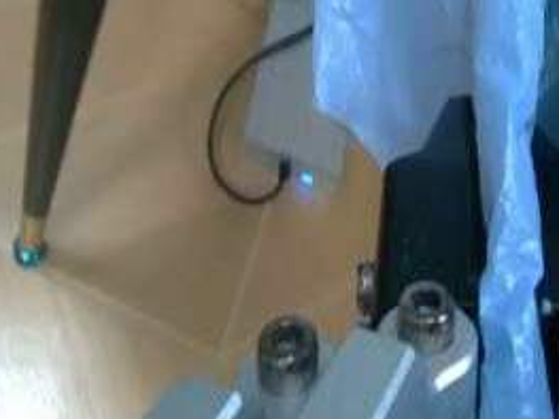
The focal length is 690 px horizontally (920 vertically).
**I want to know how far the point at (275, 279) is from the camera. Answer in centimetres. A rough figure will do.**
90

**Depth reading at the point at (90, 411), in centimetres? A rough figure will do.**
82

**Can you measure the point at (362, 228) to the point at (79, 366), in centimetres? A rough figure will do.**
37

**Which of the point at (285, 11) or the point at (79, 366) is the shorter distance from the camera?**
point at (79, 366)

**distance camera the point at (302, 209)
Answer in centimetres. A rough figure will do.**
94

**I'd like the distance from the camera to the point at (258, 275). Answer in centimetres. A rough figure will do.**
90

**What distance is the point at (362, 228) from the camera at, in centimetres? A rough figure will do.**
95

